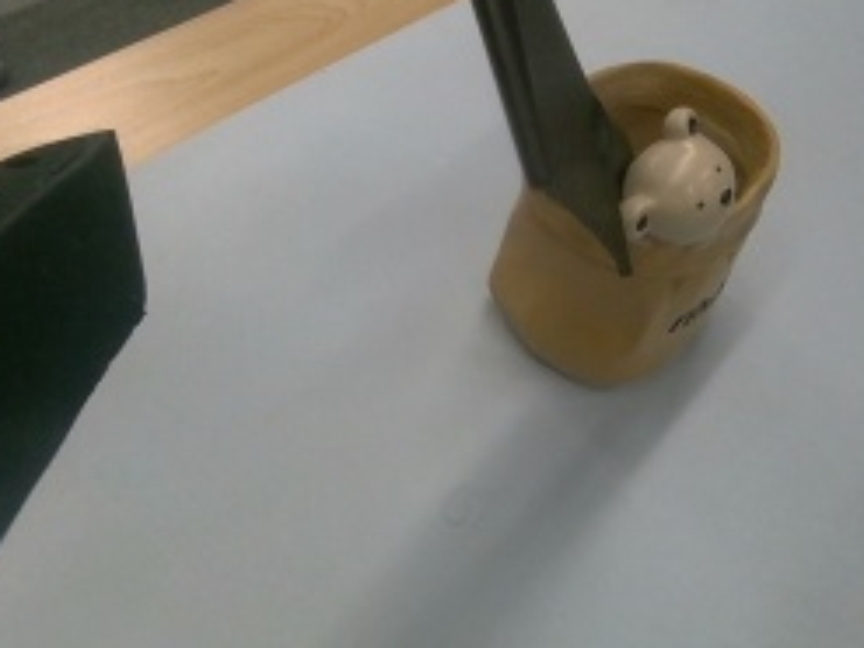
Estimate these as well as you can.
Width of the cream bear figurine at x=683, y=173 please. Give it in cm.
2.5
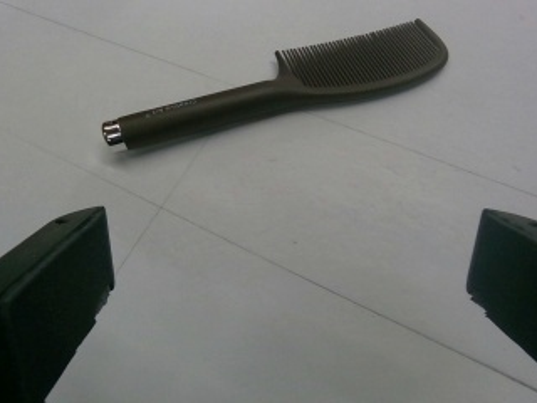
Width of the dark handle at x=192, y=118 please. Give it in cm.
2.0
